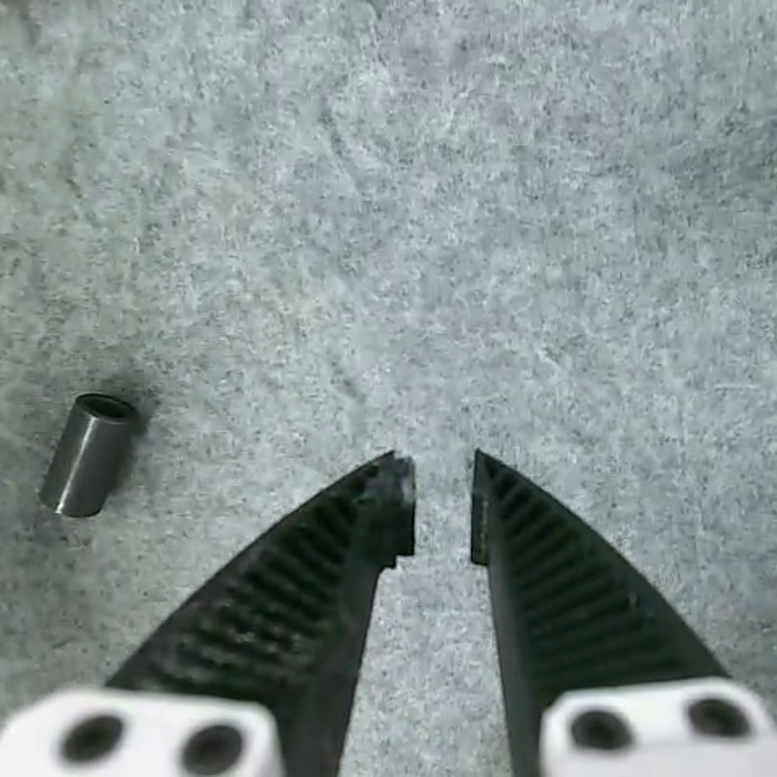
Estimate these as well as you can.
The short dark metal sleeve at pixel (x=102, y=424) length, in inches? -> approximately 1.5 inches
